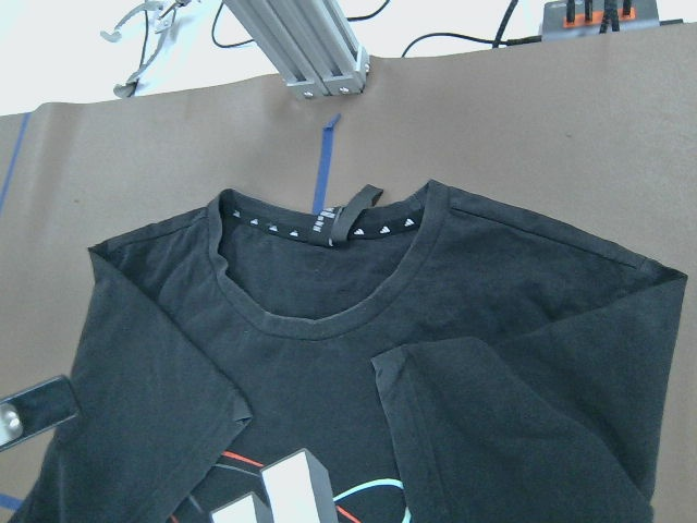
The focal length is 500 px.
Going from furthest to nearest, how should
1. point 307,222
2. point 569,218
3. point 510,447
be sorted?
point 307,222
point 569,218
point 510,447

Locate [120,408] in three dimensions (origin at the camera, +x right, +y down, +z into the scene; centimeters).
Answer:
(-18.9, 12.2, 41.5)

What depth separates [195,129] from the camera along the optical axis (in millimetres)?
482

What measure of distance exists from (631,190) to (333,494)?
27.9 centimetres

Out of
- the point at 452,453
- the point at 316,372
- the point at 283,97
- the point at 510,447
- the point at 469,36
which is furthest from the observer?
the point at 469,36

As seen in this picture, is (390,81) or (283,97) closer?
(390,81)

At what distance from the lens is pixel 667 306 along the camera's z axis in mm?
291

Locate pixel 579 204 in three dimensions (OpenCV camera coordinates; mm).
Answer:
(153, -37, 335)

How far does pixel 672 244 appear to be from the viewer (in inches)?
12.13

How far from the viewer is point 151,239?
17.99 inches

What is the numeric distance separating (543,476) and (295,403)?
171 mm

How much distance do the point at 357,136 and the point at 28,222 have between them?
0.372 meters

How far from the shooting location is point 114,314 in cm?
44.1

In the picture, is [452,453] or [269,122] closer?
[452,453]

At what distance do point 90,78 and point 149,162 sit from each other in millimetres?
345

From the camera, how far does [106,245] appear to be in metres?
0.466

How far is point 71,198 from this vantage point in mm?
519

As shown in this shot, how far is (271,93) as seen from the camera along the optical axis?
45.5 centimetres

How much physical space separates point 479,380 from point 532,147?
0.170 m

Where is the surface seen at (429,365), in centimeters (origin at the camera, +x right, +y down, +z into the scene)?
(5.1, 6.7, 32.1)

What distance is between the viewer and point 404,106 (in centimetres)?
40.3

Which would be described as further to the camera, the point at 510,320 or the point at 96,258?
the point at 96,258

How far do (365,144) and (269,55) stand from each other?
10.0 centimetres
